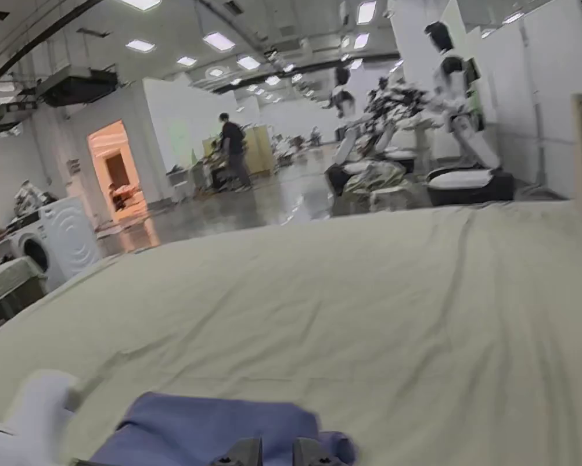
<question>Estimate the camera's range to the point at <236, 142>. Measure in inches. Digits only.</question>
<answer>283.7</answer>
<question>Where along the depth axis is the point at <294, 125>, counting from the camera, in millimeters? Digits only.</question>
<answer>7799</answer>
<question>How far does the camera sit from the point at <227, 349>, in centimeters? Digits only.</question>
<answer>45.1</answer>
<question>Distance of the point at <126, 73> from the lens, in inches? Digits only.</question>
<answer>312.4</answer>
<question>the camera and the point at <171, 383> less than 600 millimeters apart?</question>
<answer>yep</answer>
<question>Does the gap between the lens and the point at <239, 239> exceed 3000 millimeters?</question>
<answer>nope</answer>
